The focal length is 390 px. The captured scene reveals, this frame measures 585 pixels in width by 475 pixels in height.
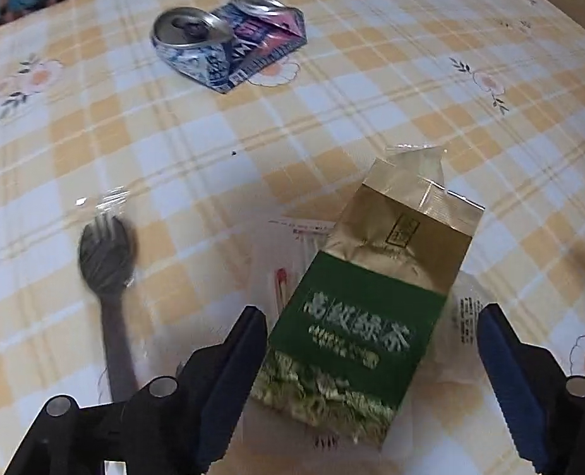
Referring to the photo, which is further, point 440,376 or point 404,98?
point 404,98

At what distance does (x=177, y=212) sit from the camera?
0.185m

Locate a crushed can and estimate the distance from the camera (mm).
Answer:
(227,42), 219 mm

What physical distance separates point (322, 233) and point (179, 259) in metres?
0.069

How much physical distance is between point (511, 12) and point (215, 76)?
392mm

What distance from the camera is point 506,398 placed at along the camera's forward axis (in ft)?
0.265

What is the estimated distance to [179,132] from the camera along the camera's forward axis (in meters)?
0.210

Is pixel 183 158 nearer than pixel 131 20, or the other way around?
pixel 183 158

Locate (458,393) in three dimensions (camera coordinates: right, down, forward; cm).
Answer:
(7.0, 7.1, 15.1)

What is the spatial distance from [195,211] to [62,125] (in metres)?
0.115

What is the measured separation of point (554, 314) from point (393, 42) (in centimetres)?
23.9

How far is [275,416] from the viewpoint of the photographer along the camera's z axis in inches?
5.64

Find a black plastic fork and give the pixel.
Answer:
(110, 276)

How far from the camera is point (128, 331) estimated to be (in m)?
0.155

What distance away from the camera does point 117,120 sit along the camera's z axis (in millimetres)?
211

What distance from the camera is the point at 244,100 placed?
0.228 m

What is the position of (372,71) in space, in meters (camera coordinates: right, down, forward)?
(0.054, -0.118, 0.255)

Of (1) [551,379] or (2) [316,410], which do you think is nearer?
(1) [551,379]

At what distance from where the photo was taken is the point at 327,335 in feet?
0.446
